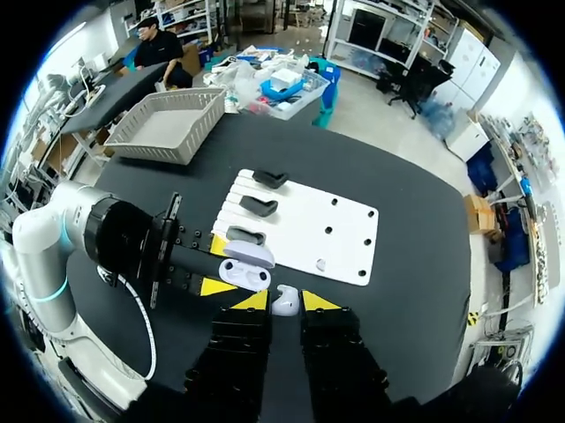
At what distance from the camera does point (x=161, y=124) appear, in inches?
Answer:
17.1
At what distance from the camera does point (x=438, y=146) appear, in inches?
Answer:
66.1
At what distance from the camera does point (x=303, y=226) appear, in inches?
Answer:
13.2
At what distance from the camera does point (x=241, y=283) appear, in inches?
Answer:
6.4
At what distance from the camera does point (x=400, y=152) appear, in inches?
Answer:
60.2
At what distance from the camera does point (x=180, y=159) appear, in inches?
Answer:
13.7
